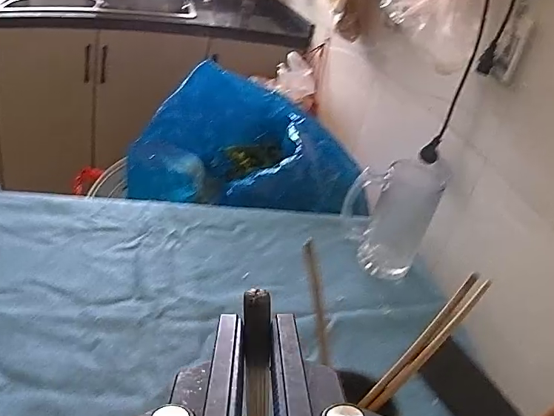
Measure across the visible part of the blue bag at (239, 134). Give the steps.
Actual size ≈ 38.5 cm
Opposite edges: (146, 128), (338, 142)
Apparent size = √((338 − 146)² + (142 − 128)²) = 193 px
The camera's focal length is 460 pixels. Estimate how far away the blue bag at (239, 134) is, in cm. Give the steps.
Depth = focal length × actual size ÷ apparent size = 460 × 38.5 ÷ 193 = 91.8 cm
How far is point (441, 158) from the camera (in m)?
0.801
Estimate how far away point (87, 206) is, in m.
0.619
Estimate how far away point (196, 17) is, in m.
1.463
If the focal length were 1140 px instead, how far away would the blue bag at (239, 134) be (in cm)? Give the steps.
Depth = focal length × actual size ÷ apparent size = 1140 × 38.5 ÷ 193 = 227.4 cm
